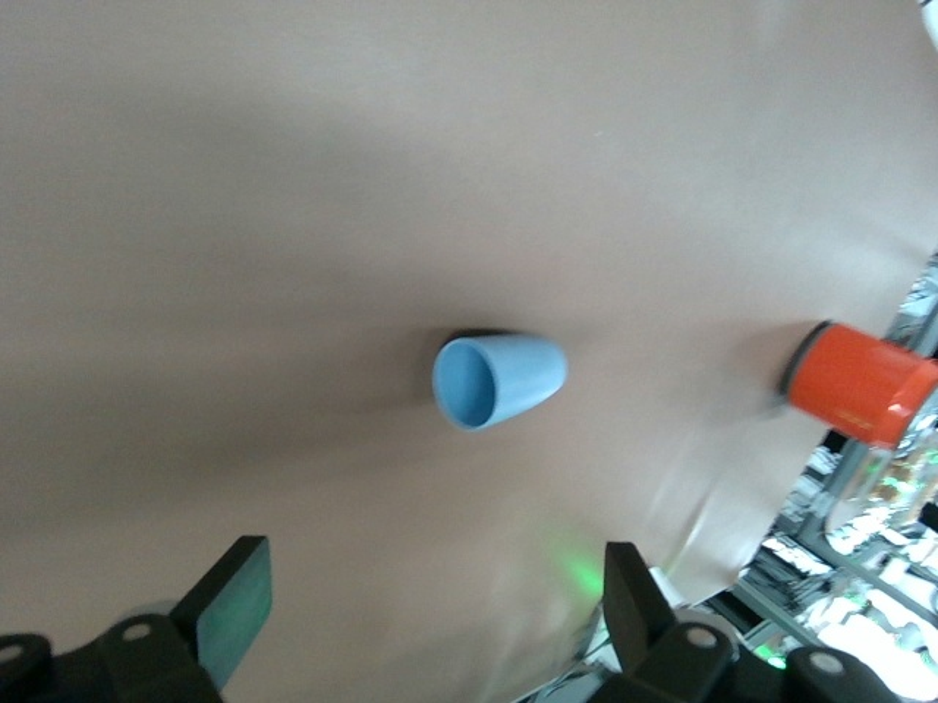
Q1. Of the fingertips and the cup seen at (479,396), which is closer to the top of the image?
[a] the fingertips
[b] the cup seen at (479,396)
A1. b

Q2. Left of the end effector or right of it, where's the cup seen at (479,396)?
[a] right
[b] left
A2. a

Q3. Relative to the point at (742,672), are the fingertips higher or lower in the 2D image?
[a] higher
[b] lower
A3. a

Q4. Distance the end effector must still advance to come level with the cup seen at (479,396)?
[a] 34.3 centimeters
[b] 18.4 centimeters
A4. a

